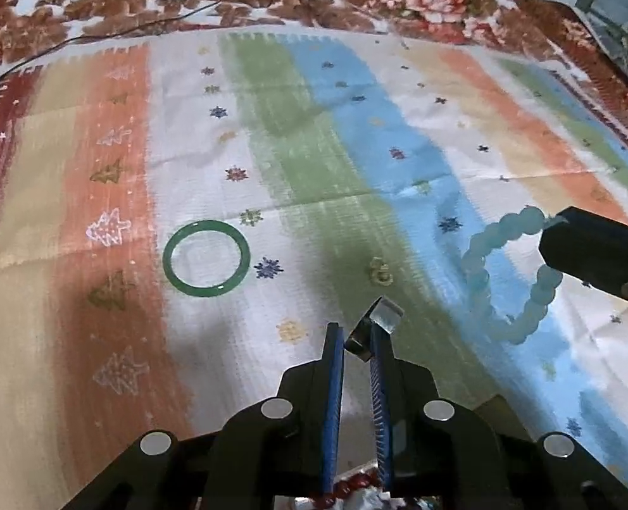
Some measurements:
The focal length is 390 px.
What's farther from the viewpoint: point column 592, row 307 or point column 242, row 378?
(A) point column 242, row 378
(B) point column 592, row 307
(B)
Report the depth difference of point column 590, row 32 with respect to point column 494, row 344.
(A) 29.0 cm
(B) 13.8 cm
(C) 60.9 cm
(C)
Camera distance of point column 153, row 410?
(A) 44.8 cm
(B) 22.8 cm
(C) 5.9 cm
(D) 11.6 cm
(B)
Based on this photo, what's the distance between point column 607, row 336 and point column 590, row 32?
(A) 186.1 cm
(B) 120.7 cm
(B)
please estimate depth for point column 503, row 266
(A) 78.9 cm
(B) 36.1 cm
(B)
Please tell me the depth of point column 607, row 336 as seen from the camera.
(A) 31.5 cm
(B) 15.0 cm
(A)
Estimate the real-world distance between point column 153, row 410 and point column 494, row 344.
(A) 129.5 cm
(B) 59.3 cm
(C) 12.4 cm
(D) 27.1 cm
(D)
